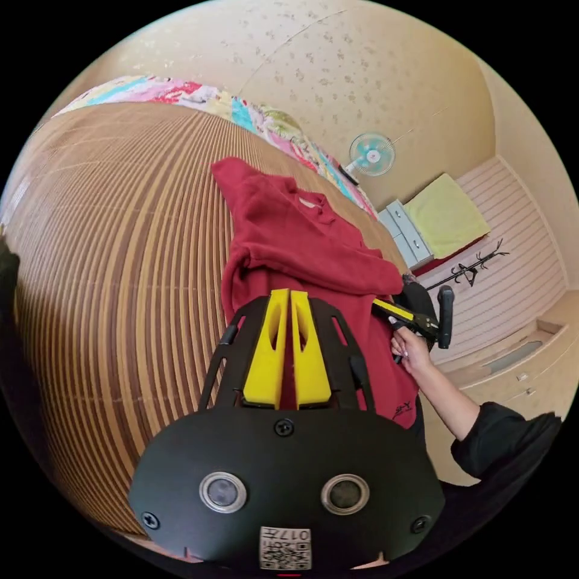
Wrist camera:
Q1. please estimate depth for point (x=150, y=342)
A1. Somewhere near 0.151 meters.

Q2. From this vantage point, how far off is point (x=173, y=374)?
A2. Close to 0.155 meters.

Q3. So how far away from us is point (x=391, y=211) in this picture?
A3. Estimated at 2.558 meters.

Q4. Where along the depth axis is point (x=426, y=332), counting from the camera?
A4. I'd say 0.319 meters.

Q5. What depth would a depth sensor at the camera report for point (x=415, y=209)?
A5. Around 2.388 meters.

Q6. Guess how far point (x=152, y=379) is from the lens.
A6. It's 0.137 meters away.

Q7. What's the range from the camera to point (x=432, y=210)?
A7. It's roughly 2.159 meters from the lens.

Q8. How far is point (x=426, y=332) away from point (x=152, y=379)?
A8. roughly 0.505 meters

